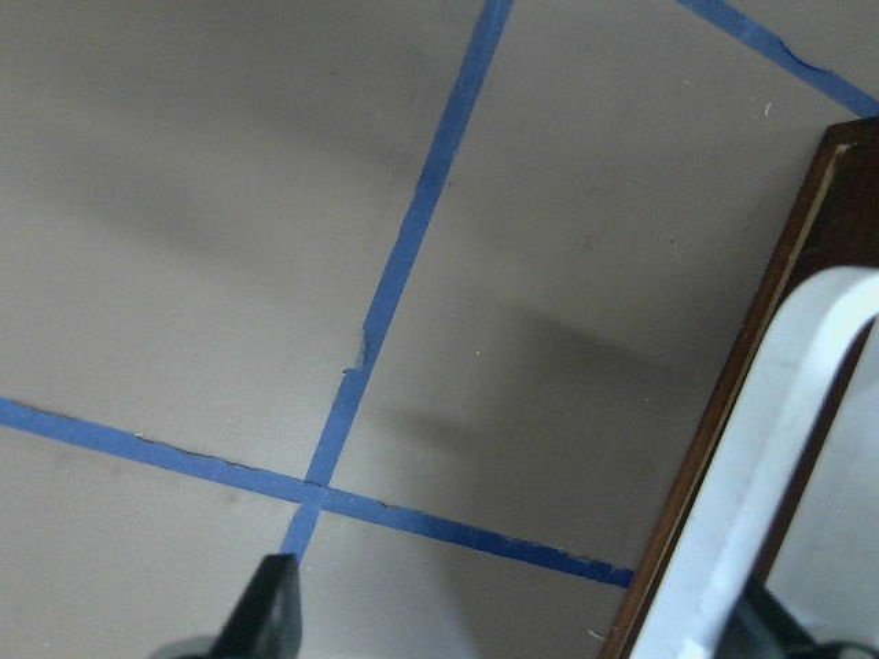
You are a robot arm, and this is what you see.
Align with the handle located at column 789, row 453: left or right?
The answer is right.
